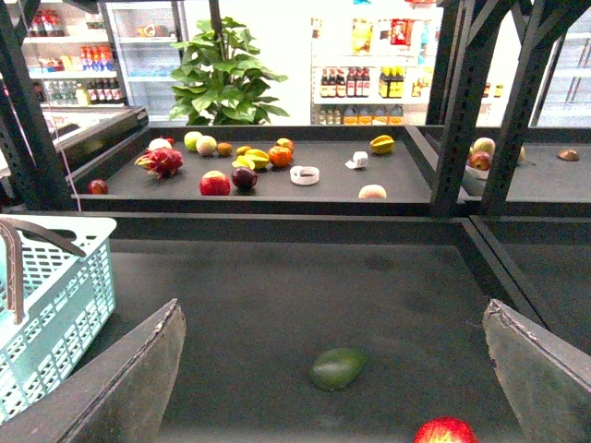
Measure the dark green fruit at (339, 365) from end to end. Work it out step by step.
Actual size ≈ 8.4 cm
Edges: (317, 387), (356, 349)
Size in the image = √((356 - 317)² + (387 - 349)²) = 54 px
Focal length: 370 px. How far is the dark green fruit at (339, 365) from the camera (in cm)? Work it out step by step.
Depth = focal length × actual size / size in the image = 370 × 8.4 / 54 = 57.6 cm
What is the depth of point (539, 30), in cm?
70.8
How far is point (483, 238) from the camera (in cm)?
82.3
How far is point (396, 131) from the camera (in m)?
1.585
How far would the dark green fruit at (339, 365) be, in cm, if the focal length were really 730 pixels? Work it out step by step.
Depth = focal length × actual size / size in the image = 730 × 8.4 / 54 = 113.6 cm
